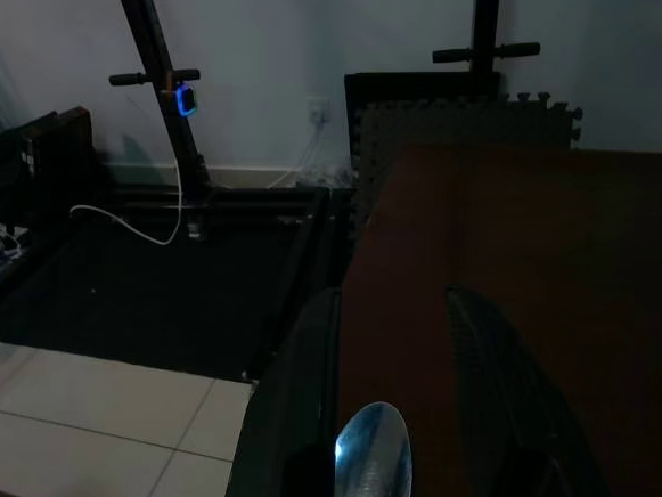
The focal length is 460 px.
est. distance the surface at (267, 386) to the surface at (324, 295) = 2 centimeters
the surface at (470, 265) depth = 43 centimeters
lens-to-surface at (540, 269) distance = 39 centimeters
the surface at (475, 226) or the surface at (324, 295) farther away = the surface at (475, 226)
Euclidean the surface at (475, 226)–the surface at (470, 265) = 5 centimeters
